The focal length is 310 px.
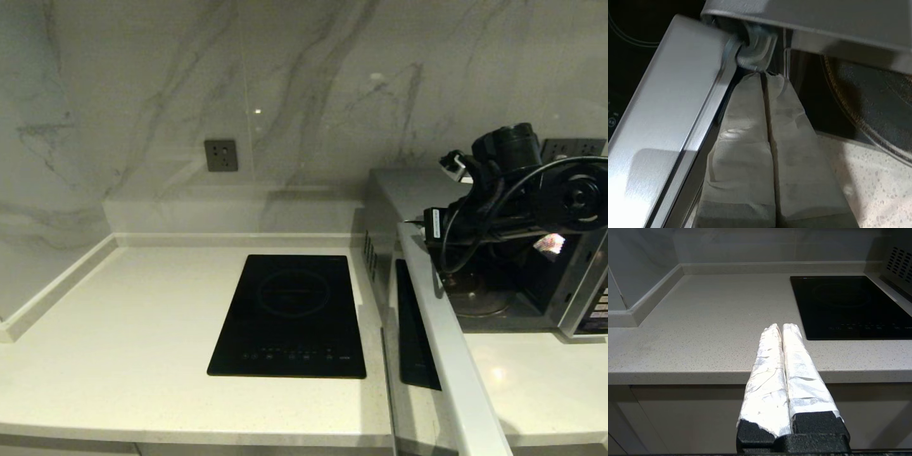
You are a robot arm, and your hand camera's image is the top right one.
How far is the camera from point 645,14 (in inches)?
16.37

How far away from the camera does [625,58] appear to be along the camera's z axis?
406 millimetres

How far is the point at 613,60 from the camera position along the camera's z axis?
1.337ft

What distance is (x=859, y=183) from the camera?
0.358 m

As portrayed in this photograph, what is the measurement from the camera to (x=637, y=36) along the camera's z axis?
410mm

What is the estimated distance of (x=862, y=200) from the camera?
35.4cm
